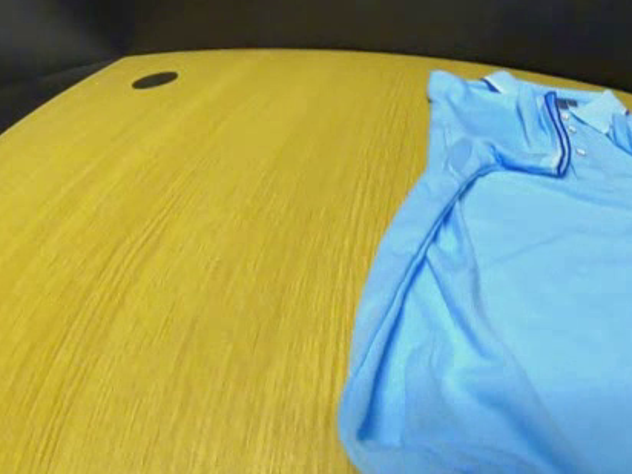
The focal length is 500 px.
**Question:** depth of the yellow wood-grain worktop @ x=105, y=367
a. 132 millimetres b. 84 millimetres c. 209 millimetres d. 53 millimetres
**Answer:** c

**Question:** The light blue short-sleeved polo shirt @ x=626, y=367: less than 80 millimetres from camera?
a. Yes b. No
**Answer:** b

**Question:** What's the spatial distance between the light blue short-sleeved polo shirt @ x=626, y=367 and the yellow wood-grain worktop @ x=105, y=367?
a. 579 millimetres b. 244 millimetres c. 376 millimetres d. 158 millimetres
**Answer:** b

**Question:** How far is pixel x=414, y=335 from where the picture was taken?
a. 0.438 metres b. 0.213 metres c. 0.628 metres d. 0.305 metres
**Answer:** b

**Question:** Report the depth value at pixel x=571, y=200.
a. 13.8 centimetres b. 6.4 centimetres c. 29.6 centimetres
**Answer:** c

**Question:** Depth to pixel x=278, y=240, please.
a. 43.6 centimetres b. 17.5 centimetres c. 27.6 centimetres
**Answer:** c

